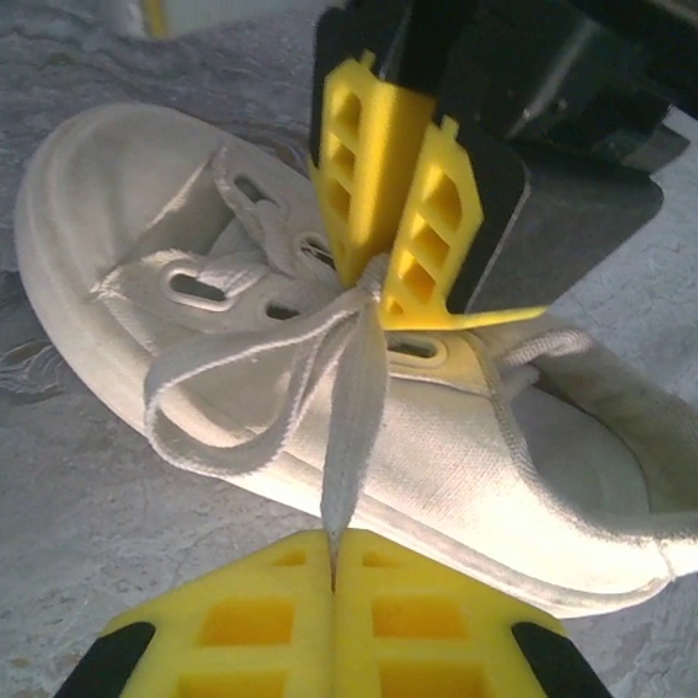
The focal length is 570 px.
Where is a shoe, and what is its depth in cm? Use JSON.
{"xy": [506, 450], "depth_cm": 14.0}
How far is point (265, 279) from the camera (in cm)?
16.3
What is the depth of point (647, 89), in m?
0.097
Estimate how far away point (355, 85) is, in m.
0.122
